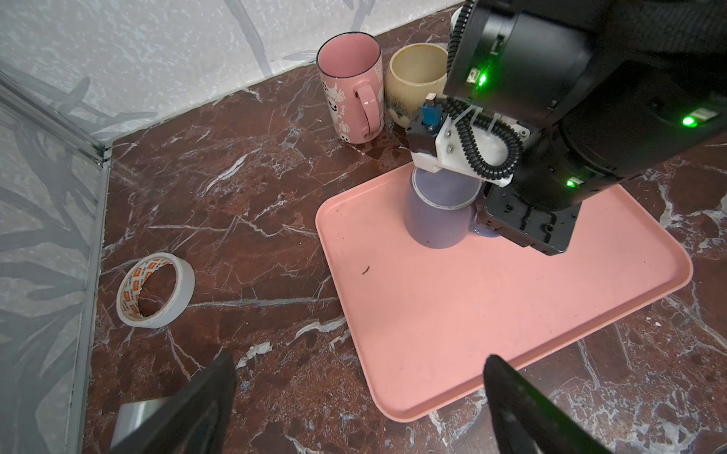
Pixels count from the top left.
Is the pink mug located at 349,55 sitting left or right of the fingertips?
Left.
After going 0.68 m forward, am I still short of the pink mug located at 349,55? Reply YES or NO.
NO.
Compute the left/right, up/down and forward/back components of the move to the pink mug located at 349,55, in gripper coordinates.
0.013 m left, then 0.128 m up, then 0.370 m forward.
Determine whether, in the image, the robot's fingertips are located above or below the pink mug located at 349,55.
Below.
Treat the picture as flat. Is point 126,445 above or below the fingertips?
Below.
